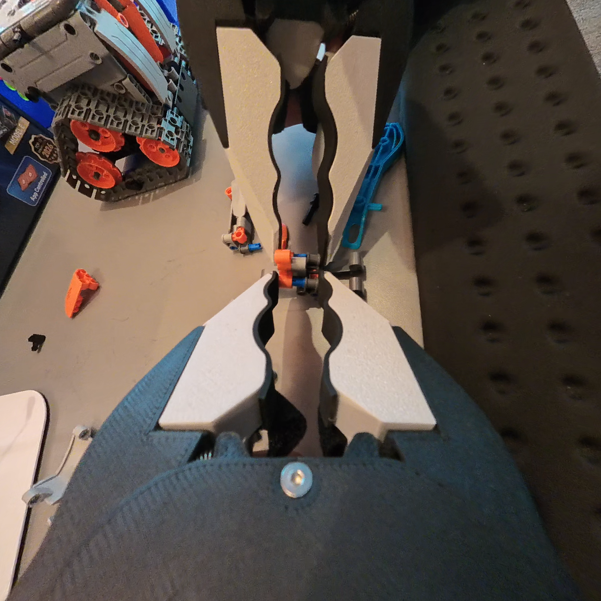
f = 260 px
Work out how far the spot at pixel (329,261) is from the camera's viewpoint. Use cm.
15.5 cm
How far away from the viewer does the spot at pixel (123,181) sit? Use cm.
26.8 cm
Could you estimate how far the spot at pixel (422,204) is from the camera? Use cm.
15.1 cm
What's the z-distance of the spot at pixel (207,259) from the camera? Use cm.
20.8 cm
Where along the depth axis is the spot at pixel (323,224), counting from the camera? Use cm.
14.2 cm
